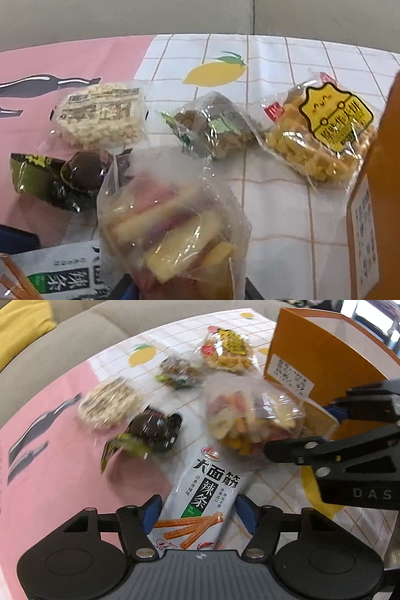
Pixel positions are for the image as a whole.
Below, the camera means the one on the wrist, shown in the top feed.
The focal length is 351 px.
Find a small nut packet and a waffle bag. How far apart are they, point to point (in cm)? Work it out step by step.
Small nut packet: at (216, 126), depth: about 23.8 cm
Waffle bag: at (326, 130), depth: about 23.4 cm
Gap across the image: about 7.9 cm
Depth gap = 23.8 - 23.4 = 0.4 cm
Total distance = sqrt(gap across the image^2 + depth gap^2) = sqrt(7.9^2 + 0.4^2) = 7.9 cm
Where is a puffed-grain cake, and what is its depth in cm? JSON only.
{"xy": [102, 116], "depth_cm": 27.2}
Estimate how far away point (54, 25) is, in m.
0.486
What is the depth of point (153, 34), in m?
0.430
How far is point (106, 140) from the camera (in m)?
0.270
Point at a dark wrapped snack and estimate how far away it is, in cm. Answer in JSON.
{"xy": [72, 179], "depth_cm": 22.1}
